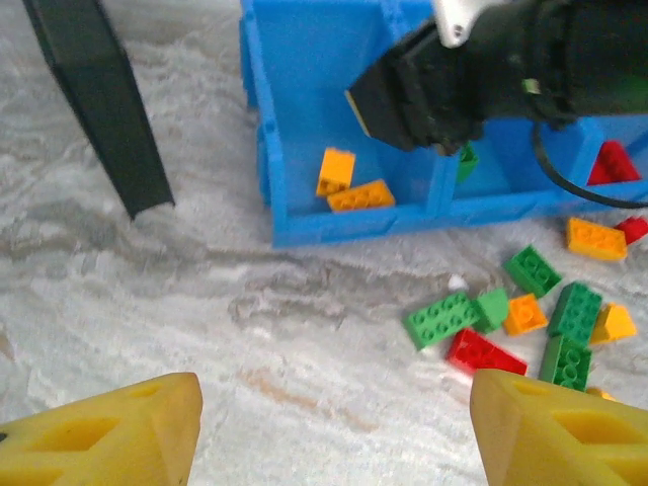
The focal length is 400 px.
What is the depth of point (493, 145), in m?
0.49
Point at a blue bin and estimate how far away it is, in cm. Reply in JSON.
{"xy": [307, 50], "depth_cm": 44.1}
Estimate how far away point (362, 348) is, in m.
0.36
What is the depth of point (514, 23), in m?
0.17
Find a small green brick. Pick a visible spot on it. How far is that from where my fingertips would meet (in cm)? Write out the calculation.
Where the fingertips would meet: at (334, 393), depth ≈ 9.3 cm
Small green brick: at (528, 267), depth ≈ 40.1 cm
Forward = object depth - fingertip depth = 40.1 - 9.3 = 30.8 cm
Right of the fingertips ≈ 20.1 cm
Down from the fingertips ≈ -1.0 cm
Distance = sqrt(forward^2 + right^2 + down^2) = sqrt(30.8^2 + 20.1^2 + (-1.0)^2) = 36.8 cm
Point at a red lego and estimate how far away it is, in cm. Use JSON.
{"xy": [471, 353], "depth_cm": 35.6}
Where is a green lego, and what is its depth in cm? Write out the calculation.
Location: (430, 324)
Opposite edges: (409, 335), (471, 305)
Span in the image = sqrt((471 - 409)^2 + (335 - 305)^2) = 69 px
Physical span ≈ 6.7 cm
Distance from the camera = focal length * physical span / span in the image = 400 * 6.7 / 69 = 38.8 cm
